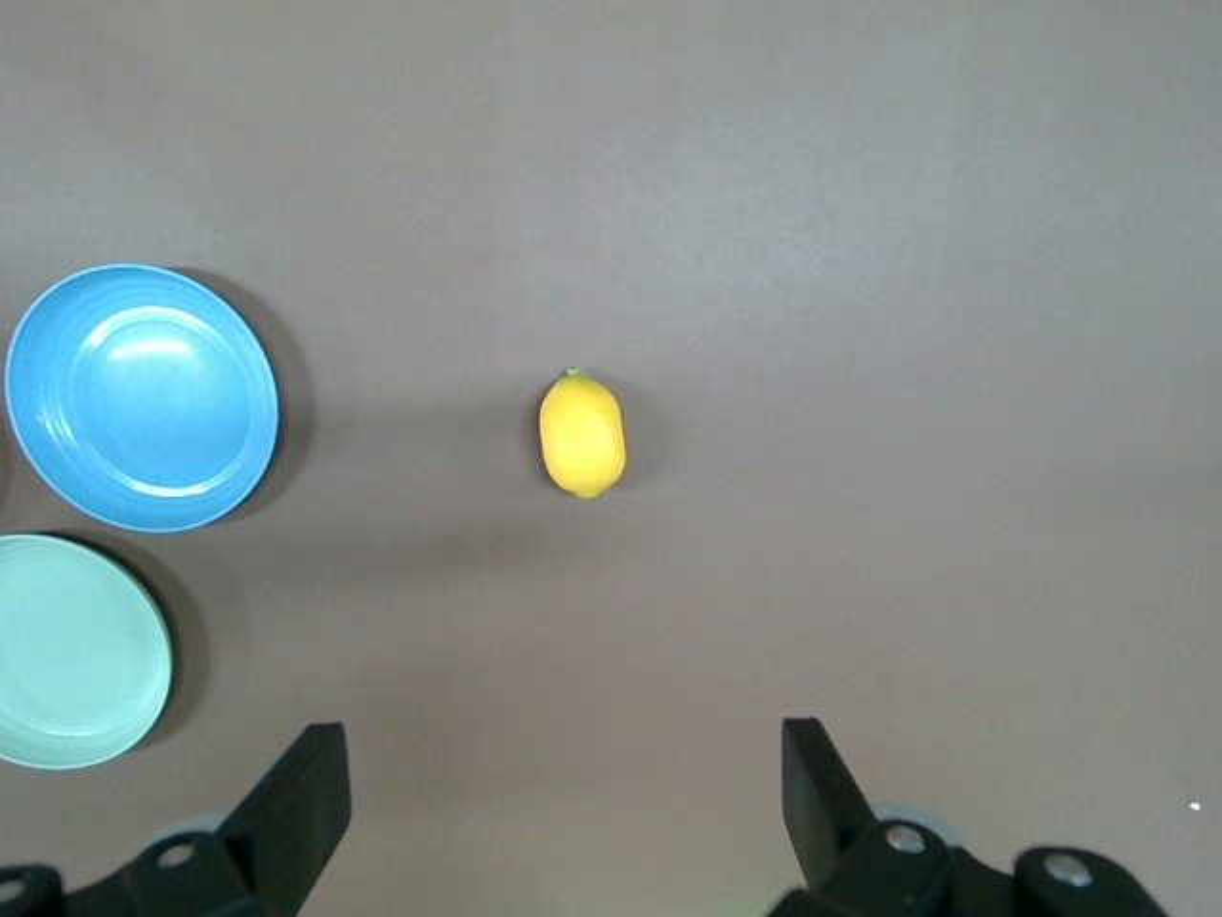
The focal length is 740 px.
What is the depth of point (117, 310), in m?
0.543
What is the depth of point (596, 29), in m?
0.511
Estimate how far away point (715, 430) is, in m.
0.563
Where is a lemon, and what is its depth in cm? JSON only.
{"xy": [581, 434], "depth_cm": 50.5}
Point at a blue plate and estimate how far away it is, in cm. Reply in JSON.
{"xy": [144, 396], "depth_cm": 55.6}
